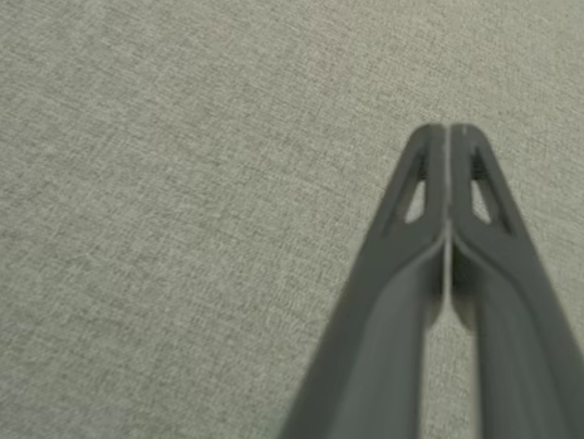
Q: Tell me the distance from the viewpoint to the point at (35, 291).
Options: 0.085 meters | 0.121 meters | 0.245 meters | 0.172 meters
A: 0.172 meters
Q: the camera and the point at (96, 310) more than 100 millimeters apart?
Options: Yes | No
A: Yes
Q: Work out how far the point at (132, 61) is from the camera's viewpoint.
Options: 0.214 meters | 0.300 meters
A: 0.214 meters
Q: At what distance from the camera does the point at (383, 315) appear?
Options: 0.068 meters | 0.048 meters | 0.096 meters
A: 0.068 meters
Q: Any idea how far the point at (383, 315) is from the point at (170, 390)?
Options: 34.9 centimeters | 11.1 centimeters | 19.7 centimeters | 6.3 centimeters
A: 11.1 centimeters
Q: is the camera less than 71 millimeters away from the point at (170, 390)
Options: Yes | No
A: No
